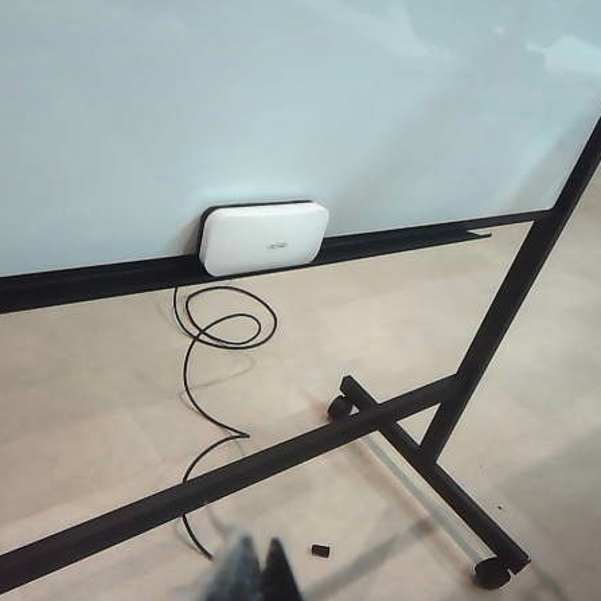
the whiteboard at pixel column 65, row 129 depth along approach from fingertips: 35.9 cm
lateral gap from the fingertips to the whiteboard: Left 16.5 cm
